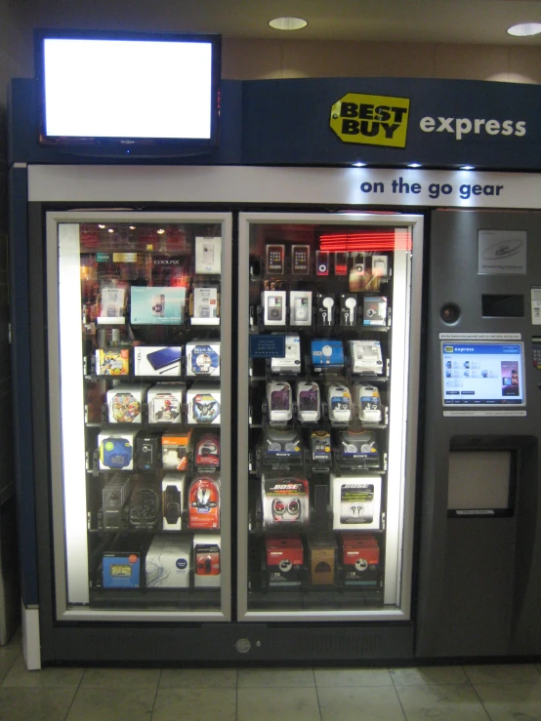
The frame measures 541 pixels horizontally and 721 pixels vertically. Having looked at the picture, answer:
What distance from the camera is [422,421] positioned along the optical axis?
2.58m

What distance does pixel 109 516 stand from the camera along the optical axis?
2.80m

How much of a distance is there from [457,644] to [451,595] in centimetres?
24

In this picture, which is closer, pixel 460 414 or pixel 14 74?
pixel 460 414

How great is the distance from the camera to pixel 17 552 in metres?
2.94

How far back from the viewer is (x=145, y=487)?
2908mm

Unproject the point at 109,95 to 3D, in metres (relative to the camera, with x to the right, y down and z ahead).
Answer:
(-0.64, -1.06, 2.27)

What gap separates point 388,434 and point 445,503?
1.32 feet

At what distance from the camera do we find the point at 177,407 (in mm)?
2785

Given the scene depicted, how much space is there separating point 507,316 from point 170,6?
2.41 metres

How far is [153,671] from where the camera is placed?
2.63 m

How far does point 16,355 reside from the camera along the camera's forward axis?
246 cm

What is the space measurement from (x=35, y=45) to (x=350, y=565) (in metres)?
2.71

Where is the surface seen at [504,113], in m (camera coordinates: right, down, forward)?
(0.98, -1.04, 2.40)

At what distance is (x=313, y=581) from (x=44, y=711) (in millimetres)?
1305

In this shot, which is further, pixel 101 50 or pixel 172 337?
pixel 172 337

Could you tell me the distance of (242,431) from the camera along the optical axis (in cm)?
254

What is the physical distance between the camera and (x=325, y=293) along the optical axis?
2742 millimetres

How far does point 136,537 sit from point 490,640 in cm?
181

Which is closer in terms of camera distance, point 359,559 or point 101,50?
point 101,50

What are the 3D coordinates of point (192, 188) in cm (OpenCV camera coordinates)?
(-33, -73, 242)
